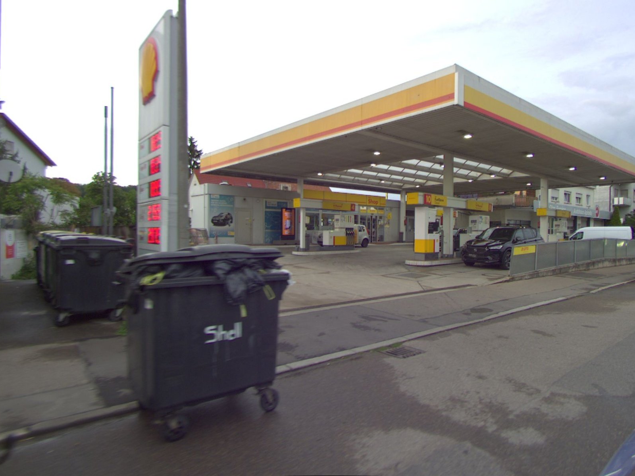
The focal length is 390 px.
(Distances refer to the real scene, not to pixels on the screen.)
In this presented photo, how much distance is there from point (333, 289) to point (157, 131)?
5562 mm

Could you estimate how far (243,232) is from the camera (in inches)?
981

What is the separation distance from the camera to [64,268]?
19.4 feet

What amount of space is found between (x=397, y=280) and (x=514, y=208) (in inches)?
1091

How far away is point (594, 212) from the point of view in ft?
142

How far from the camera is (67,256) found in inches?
235

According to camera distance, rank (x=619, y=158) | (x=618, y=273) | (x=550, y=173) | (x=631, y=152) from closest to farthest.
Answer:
(x=618, y=273)
(x=619, y=158)
(x=631, y=152)
(x=550, y=173)

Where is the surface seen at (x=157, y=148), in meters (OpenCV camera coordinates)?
(-2.80, -1.52, 7.02)

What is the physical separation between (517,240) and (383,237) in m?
17.9

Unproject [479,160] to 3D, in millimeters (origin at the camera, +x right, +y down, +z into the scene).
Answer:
(8224, -3783, 19593)

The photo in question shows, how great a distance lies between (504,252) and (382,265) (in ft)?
15.4

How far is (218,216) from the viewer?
23796mm

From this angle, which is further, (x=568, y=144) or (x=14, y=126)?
(x=14, y=126)

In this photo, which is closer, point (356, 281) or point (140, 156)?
point (140, 156)

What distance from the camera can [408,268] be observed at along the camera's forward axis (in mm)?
14970

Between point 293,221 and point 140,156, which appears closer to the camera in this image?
point 140,156

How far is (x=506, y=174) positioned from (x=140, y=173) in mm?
24071

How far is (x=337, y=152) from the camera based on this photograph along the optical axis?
742 inches

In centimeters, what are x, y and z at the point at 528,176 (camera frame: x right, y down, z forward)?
(1419, -398, 2583)

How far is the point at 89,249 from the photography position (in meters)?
6.04

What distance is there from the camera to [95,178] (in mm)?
35241

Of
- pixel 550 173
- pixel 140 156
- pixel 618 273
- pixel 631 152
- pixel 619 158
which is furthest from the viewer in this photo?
pixel 550 173

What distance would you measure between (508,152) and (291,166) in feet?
38.1
